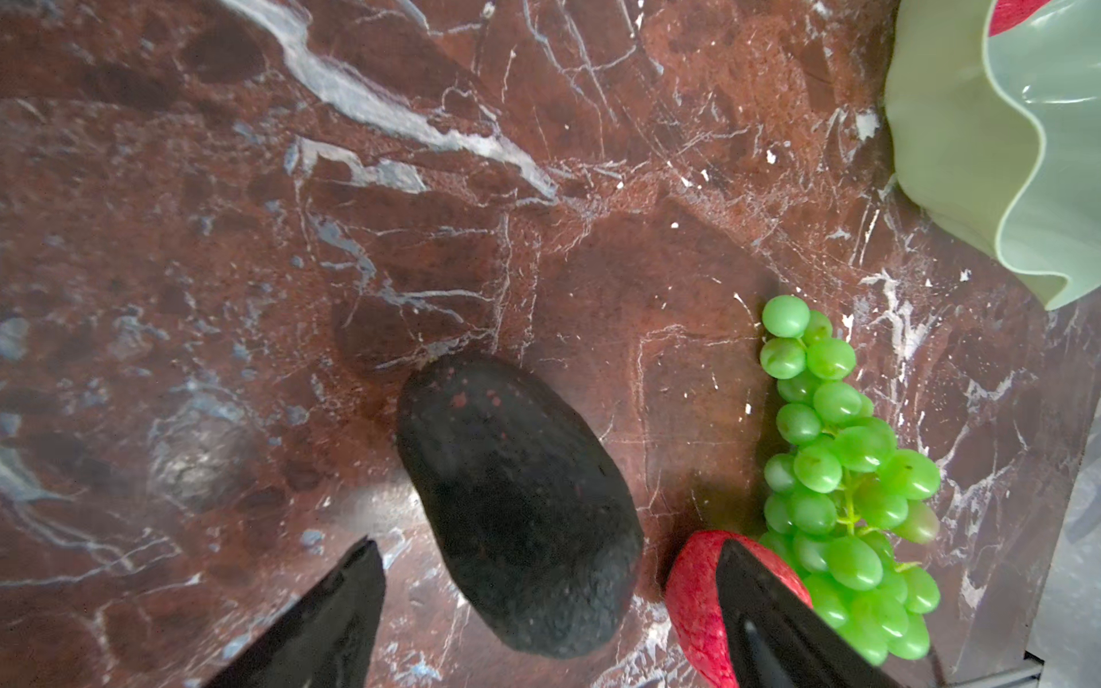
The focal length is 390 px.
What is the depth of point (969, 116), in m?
0.158
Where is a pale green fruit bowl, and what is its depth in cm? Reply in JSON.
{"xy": [992, 104], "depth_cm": 14.6}
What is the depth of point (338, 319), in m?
0.116
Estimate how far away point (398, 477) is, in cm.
12.9
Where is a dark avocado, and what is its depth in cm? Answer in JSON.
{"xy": [518, 481], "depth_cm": 9.5}
